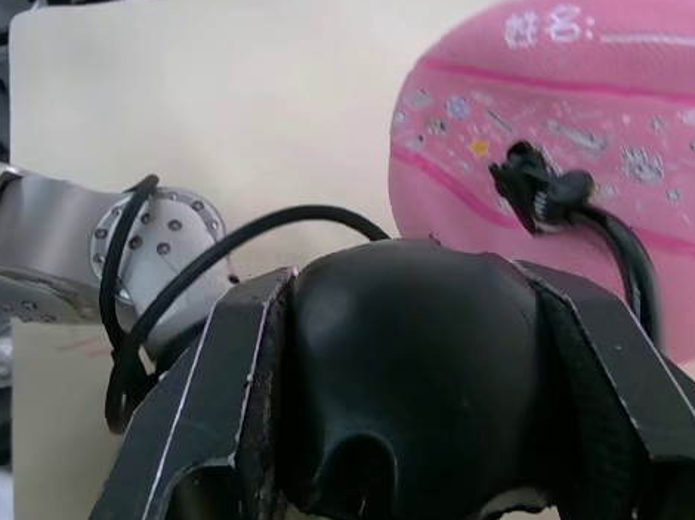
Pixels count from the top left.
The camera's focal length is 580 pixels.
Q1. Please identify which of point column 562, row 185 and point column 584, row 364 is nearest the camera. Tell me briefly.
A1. Point column 584, row 364, I think.

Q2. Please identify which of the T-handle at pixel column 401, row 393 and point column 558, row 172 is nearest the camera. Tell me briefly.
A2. The T-handle at pixel column 401, row 393, I think.

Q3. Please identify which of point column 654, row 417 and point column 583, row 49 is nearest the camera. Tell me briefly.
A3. Point column 654, row 417, I think.

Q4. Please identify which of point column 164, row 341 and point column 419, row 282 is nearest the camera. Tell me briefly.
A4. Point column 419, row 282, I think.

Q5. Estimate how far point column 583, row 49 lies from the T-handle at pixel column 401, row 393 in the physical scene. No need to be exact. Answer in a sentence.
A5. It's about 0.18 m.

